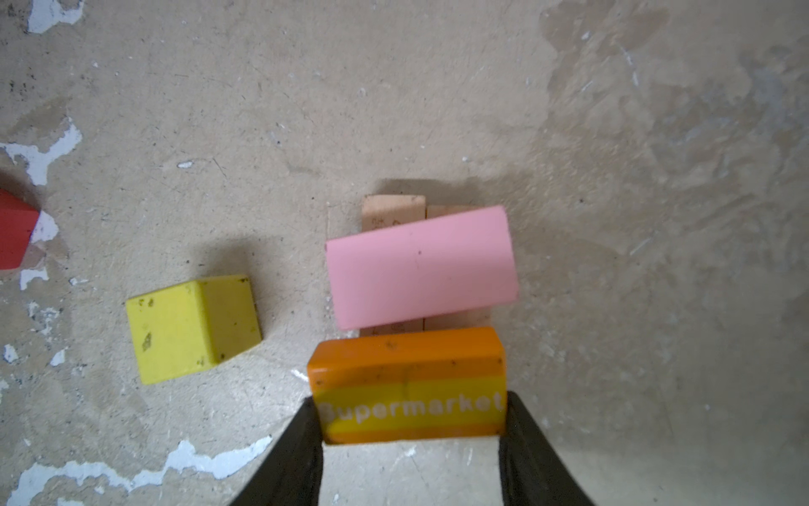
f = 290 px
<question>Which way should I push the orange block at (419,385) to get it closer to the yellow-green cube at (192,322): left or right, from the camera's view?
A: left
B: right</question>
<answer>A</answer>
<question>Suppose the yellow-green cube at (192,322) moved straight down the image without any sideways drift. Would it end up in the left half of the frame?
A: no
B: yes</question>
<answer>B</answer>
